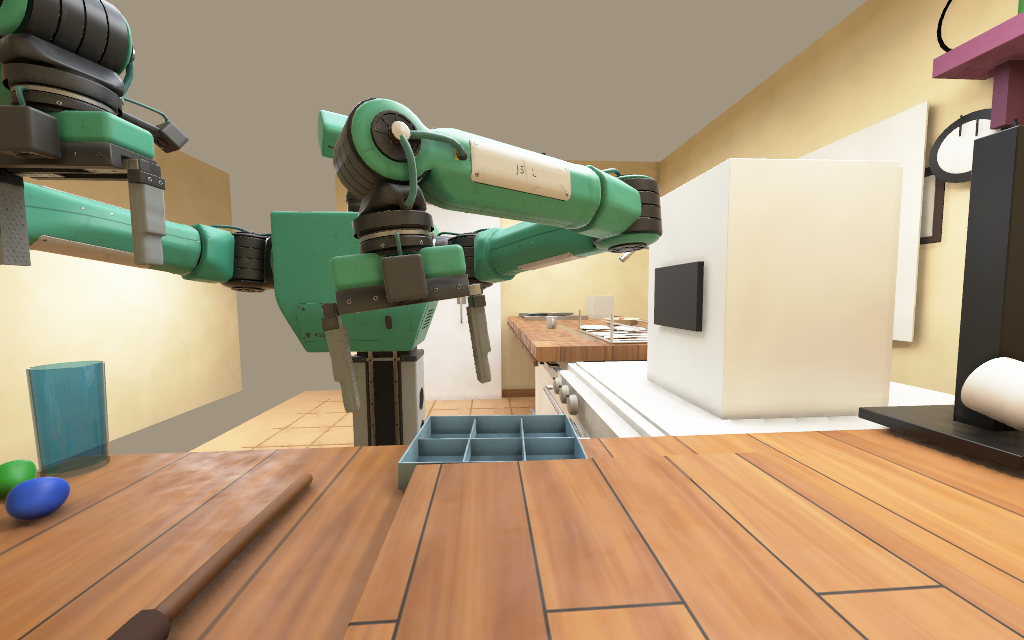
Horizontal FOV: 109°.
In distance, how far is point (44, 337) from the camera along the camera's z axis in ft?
8.233

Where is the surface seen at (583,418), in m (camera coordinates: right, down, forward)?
(0.216, 0.298, 1.107)

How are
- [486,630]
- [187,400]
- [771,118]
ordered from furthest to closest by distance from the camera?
[187,400] > [771,118] > [486,630]

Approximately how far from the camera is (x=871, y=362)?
0.832 meters

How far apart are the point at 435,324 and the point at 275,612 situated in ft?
12.203

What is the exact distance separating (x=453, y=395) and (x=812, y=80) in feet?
12.360

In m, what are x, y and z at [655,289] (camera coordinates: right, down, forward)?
(0.432, -0.092, 1.103)

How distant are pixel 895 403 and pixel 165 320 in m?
4.935

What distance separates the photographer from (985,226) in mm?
562

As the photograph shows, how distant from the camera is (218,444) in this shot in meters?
2.856

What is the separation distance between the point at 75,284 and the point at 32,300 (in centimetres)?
28.9

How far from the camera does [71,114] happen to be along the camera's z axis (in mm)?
317

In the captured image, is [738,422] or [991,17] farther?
[991,17]

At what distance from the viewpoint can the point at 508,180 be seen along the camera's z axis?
1.191 ft

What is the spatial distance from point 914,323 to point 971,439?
1615 millimetres

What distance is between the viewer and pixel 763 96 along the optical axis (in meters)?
2.527

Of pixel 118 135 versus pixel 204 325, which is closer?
pixel 118 135

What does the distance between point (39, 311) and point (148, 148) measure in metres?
3.557

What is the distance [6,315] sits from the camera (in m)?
2.313

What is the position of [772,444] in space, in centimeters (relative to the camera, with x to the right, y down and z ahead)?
(41.8, 20.0, 58.8)

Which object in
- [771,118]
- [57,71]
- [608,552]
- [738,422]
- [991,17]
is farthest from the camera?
[771,118]

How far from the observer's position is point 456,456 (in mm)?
547

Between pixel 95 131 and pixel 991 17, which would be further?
pixel 991 17
